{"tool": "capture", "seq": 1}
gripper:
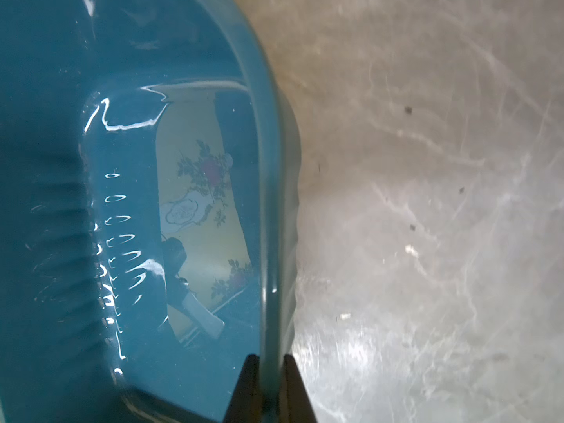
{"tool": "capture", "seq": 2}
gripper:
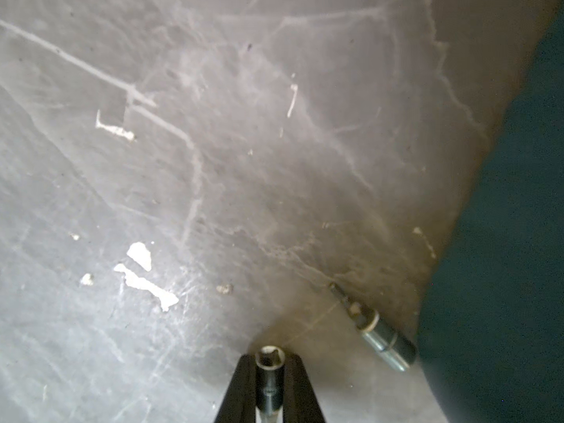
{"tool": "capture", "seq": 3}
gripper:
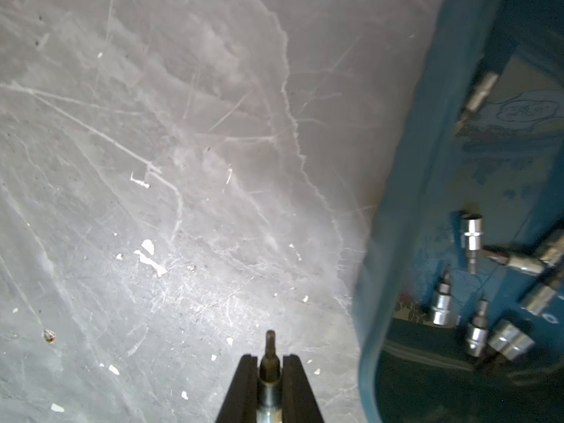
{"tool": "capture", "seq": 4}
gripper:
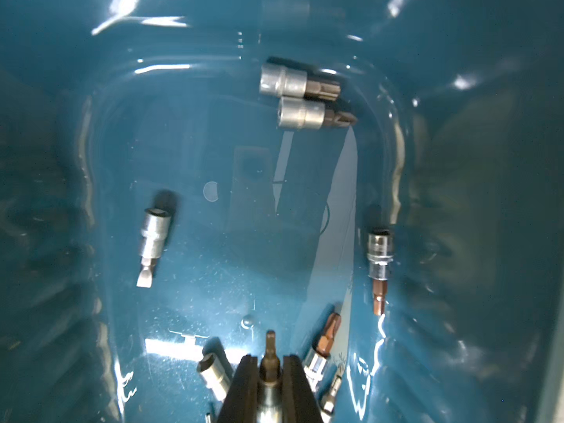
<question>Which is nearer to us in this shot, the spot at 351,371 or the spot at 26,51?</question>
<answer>spot at 26,51</answer>
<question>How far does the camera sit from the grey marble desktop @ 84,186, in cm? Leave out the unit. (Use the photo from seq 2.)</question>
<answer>8.4</answer>
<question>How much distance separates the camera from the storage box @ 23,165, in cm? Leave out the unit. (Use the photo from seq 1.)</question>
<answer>14.2</answer>
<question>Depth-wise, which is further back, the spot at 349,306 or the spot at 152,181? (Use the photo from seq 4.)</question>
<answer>spot at 349,306</answer>
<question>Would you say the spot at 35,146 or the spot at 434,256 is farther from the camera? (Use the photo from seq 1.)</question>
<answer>spot at 434,256</answer>
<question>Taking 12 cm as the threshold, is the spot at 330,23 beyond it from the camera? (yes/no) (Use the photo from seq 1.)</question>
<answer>yes</answer>
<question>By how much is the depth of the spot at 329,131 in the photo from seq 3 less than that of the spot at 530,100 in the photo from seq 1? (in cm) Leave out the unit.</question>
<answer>4.2</answer>
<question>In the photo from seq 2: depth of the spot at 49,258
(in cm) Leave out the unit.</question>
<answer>8.7</answer>
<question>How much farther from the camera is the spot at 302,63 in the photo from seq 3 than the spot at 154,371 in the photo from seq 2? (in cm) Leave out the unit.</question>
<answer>5.6</answer>
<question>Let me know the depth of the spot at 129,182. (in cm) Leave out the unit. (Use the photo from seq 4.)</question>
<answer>10.8</answer>
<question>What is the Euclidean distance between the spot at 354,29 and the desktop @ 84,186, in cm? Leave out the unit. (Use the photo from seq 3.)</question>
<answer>18.2</answer>
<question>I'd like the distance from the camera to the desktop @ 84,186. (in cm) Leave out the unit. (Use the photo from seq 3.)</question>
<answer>16.0</answer>
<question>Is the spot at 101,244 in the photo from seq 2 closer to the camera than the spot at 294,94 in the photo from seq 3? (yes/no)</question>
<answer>yes</answer>
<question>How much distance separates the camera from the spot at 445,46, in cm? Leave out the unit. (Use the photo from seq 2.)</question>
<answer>8.3</answer>
